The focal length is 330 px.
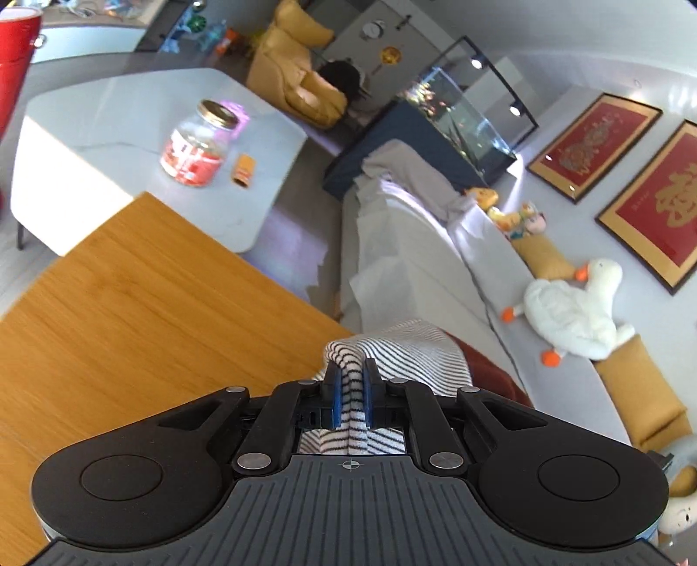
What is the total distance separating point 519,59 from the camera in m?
2.580

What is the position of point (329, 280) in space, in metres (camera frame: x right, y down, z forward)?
(-0.092, -0.042, 1.506)

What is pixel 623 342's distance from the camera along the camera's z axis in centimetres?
93.4

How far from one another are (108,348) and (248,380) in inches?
4.43

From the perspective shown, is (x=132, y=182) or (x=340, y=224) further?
(x=340, y=224)

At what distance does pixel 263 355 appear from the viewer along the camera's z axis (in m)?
0.270

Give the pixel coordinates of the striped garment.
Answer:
(392,352)

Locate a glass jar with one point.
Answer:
(198, 144)

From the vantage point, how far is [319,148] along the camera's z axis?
9.600ft

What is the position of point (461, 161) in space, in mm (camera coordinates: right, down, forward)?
(805, -924, 2137)

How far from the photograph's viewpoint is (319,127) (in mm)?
2137

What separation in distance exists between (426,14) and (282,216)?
4.802 meters

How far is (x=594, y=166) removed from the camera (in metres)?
1.521

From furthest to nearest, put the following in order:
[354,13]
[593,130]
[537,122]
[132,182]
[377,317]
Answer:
1. [354,13]
2. [537,122]
3. [593,130]
4. [377,317]
5. [132,182]

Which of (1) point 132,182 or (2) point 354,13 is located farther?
(2) point 354,13

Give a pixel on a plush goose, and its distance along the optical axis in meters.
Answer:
[575, 305], 1.070 meters

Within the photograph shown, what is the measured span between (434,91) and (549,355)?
6.043 feet

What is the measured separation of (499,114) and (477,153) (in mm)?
1084

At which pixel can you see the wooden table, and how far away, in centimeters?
(130, 305), 20.2 centimeters

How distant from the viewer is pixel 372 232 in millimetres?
1341

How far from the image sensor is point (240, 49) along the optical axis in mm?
3527
